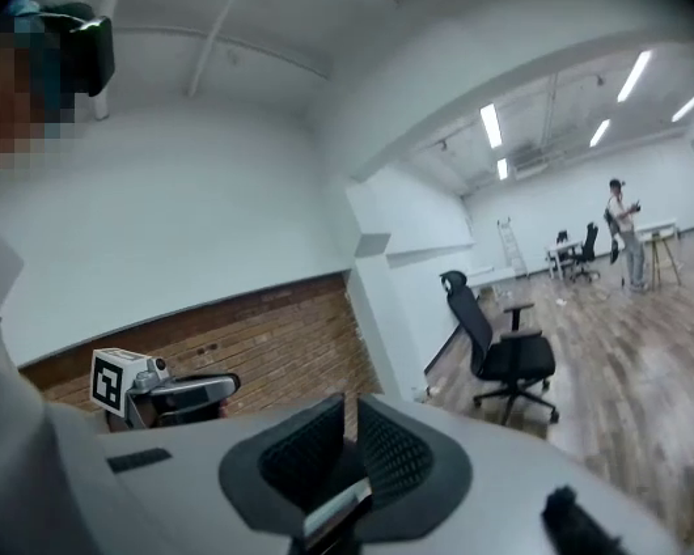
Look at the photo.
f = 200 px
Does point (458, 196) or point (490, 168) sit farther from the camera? point (458, 196)
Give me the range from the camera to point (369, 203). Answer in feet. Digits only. 5.5
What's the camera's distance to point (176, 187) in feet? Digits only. 2.9
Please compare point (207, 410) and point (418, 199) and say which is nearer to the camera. point (207, 410)
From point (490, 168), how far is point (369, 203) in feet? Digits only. 17.2
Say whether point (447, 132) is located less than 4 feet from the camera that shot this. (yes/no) No
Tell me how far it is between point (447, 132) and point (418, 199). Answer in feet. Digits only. 3.9
